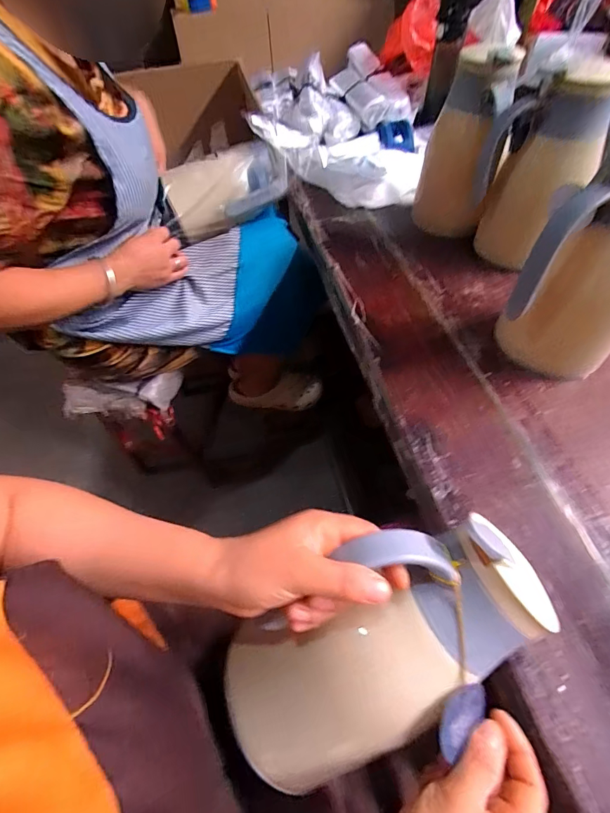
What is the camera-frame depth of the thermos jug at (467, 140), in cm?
61.6
